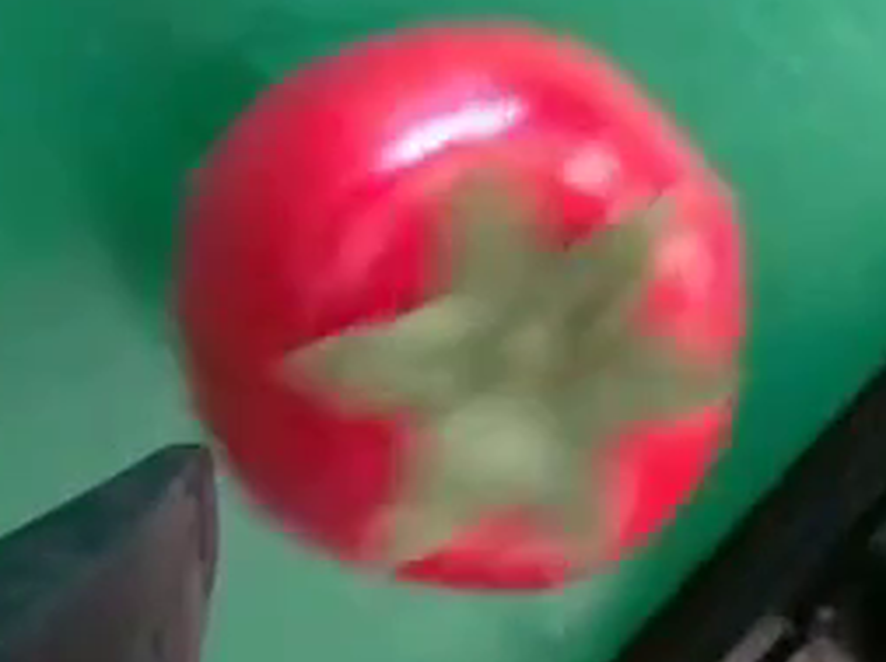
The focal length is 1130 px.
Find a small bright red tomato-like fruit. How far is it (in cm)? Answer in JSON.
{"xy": [464, 281], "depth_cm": 12.0}
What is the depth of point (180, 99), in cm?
16.2
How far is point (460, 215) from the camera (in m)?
0.120
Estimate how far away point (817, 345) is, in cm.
22.0
